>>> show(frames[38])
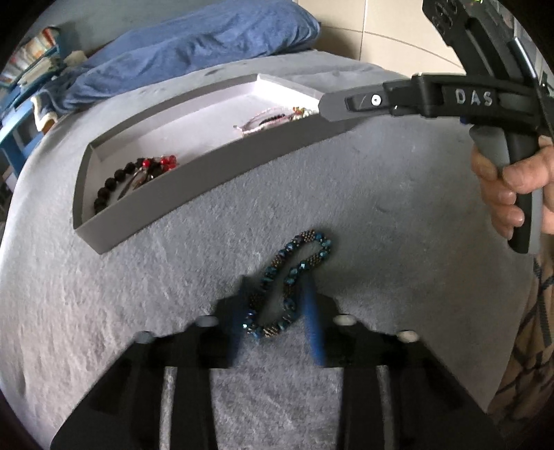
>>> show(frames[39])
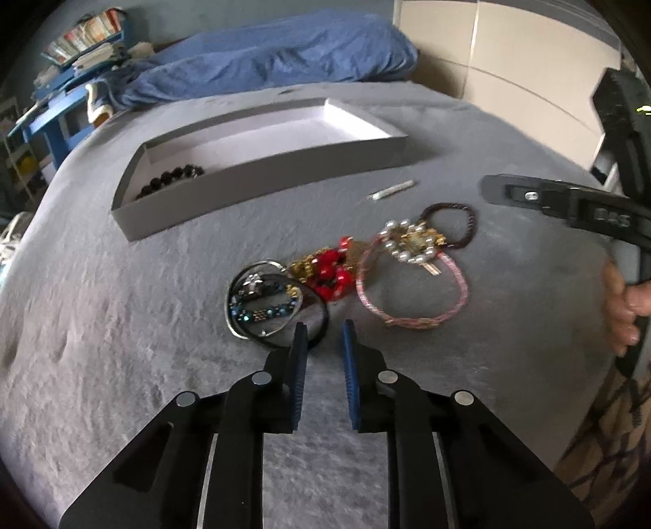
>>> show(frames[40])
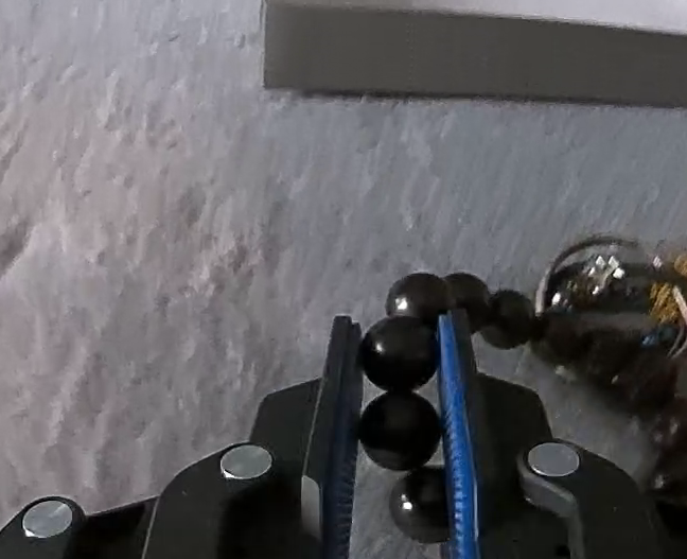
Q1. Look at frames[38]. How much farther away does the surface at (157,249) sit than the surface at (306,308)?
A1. 4.3 centimeters.

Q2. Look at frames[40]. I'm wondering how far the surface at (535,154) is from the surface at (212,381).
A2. 13.8 centimeters.

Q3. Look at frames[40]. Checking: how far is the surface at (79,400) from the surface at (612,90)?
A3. 21.9 centimeters.

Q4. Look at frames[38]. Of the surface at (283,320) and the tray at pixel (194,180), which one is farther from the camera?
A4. The tray at pixel (194,180).

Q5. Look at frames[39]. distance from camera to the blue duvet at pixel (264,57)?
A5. 67.6 centimeters.

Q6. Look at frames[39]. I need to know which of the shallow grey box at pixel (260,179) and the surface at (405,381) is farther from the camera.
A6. The shallow grey box at pixel (260,179).

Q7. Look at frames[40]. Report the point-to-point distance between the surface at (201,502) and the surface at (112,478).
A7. 6.7 centimeters.

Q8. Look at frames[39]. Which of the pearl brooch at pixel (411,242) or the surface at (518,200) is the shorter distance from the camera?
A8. The surface at (518,200).

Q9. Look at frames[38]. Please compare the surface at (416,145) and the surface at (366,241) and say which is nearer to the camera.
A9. The surface at (366,241).

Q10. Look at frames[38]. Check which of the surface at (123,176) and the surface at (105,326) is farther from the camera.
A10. The surface at (123,176).

